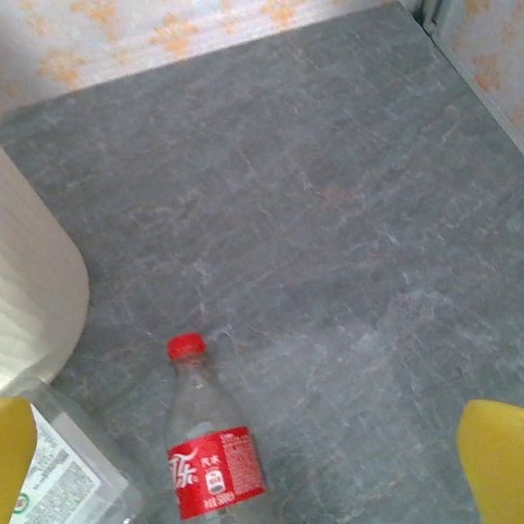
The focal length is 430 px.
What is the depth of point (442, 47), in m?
0.56
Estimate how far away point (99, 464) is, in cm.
30.0
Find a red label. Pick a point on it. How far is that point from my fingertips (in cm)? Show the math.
Where the fingertips would meet: pixel (247, 418), depth ≈ 9.3 cm
Red label: pixel (215, 468), depth ≈ 28.0 cm
Forward = object depth − fingertip depth = 28.0 − 9.3 = 18.7 cm
Right of the fingertips ≈ -2.0 cm
Down from the fingertips ≈ 10.3 cm
Total distance = √(forward² + right² + down²) = √(18.7² + (-2.0)² + 10.3²) = 21.4 cm
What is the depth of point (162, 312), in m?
0.40
